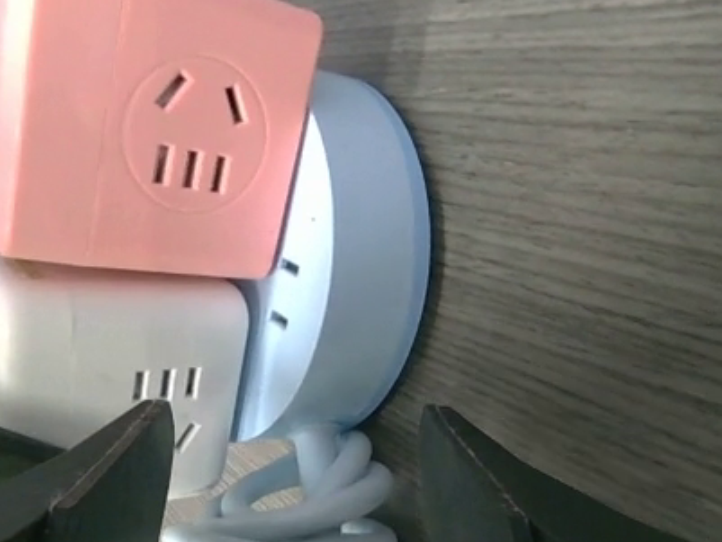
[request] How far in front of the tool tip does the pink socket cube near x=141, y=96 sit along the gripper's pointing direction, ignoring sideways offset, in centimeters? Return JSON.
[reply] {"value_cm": 4.2}
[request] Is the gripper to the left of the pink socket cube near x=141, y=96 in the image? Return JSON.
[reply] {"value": false}
